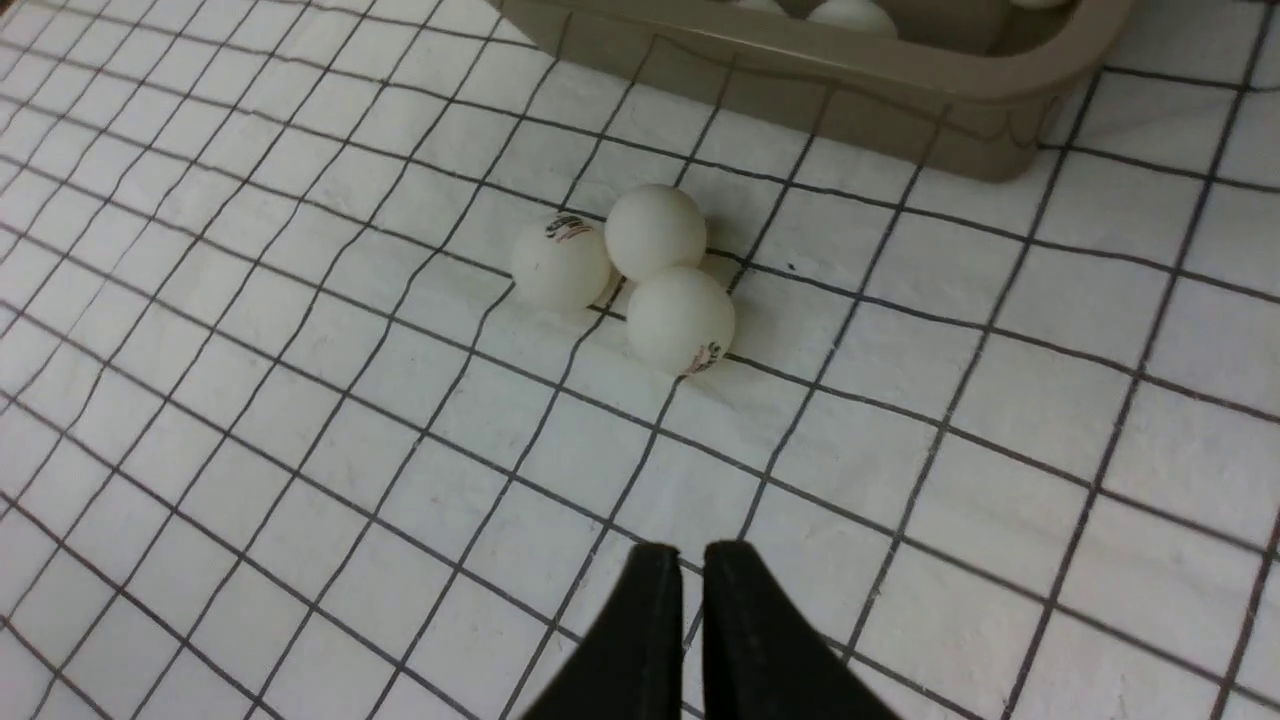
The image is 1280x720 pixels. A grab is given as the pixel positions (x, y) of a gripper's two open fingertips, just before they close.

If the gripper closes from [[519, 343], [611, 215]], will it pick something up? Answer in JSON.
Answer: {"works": true}

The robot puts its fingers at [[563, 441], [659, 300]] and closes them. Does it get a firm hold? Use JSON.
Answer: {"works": false, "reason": "finger_hits_object"}

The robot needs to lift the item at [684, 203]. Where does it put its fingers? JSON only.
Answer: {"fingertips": [[598, 219], [693, 395]]}

